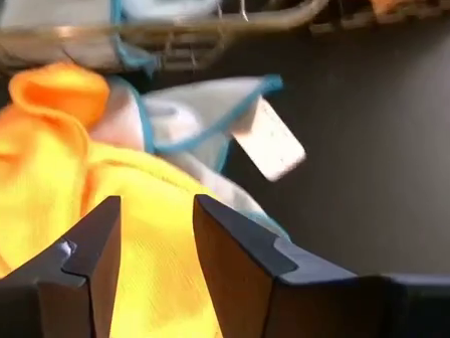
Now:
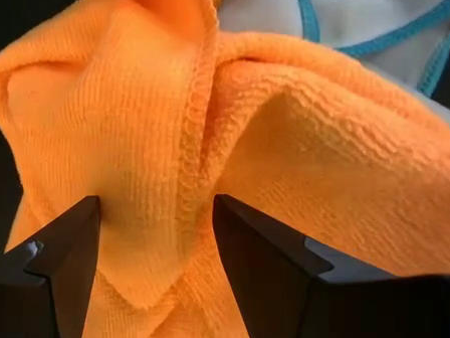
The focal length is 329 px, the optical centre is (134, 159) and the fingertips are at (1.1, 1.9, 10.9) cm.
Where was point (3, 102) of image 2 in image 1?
out of view
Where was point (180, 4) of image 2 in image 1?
[70, 131]
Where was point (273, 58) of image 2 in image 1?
[120, 163]
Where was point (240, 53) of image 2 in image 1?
[103, 160]
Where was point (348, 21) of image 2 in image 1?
[172, 130]
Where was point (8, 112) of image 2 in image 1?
out of view
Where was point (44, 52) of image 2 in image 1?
out of view
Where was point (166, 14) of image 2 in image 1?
[63, 135]
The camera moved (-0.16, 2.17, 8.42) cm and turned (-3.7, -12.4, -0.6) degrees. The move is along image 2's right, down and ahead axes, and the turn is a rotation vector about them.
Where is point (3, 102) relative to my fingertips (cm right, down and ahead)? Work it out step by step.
In image 1: out of view, so can't triangulate
Depth by eye ≈ 13.5 cm
Right of the camera = (x - centre x) × depth / focal length = (3 - 134) × 13.5 / 329 = -5.4 cm
Down from the camera = (y - centre y) × depth / focal length = (102 - 159) × 13.5 / 329 = -2.3 cm
Offset = (right, down, depth) - fingertips = (-5.4, -2.3, 13.5) - (1.1, 1.9, 10.9) = (-6.5, -4.2, 2.6) cm
Would closing now pinch that exact spot? no
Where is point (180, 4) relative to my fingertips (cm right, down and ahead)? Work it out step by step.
In image 1: (70, 131)
Lens distortion: small
With the camera's turn undone = (70, 131) rotated by (3.7, 12.4, 0.6) degrees = (142, 110)
Disparity in y = 110 - 4 = 106 px
Pixels from centre = 110 - 159 = -49 px
Depth = (focal length × move down - pixels from centre × move ahead) / disparity = (329 × 2.17 - (-49) × 8.42) / 106 = (713.93 - (-412.58)) / 106 = 1126.51 / 106 = 10.6 cm
Right of the camera = (x - centre x) × depth / focal length = (180 - 134) × 10.6 / 329 = 1.5 cm
Down from the camera = (y - centre y) × depth / focal length = (4 - 159) × 10.6 / 329 = -5.0 cm
Offset = (right, down, depth) - fingertips = (1.5, -5.0, 10.6) - (1.1, 1.9, 10.9) = (0.4, -6.9, -0.3) cm
Would closing now pinch that exact spot? no
